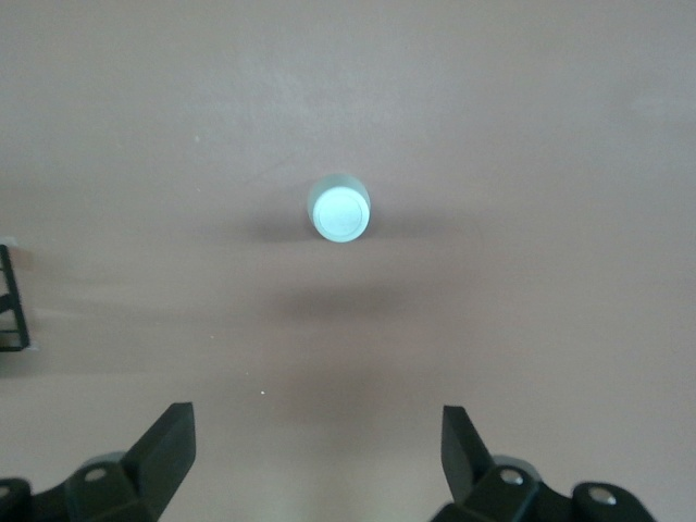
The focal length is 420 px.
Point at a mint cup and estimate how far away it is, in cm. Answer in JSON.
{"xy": [339, 210], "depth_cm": 41.8}
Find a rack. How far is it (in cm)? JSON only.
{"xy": [12, 299], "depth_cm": 49.6}
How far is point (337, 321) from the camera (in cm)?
53.3
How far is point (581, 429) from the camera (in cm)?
59.3
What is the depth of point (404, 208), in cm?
50.3
